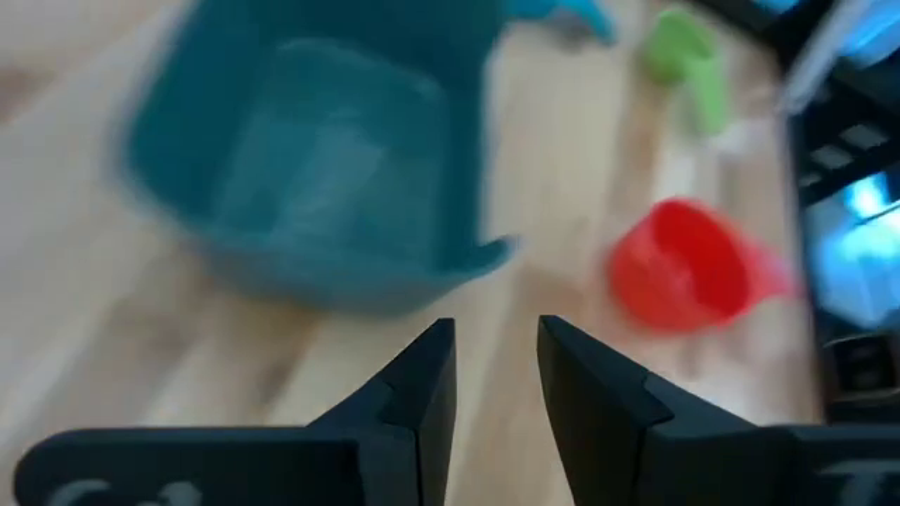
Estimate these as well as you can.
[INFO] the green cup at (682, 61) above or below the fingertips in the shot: above
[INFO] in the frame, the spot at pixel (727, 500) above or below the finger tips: below
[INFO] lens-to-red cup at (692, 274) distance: 31 cm
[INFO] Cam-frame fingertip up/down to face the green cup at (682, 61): up
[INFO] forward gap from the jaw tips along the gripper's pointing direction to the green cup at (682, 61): 38 cm
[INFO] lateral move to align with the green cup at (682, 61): right by 21 cm
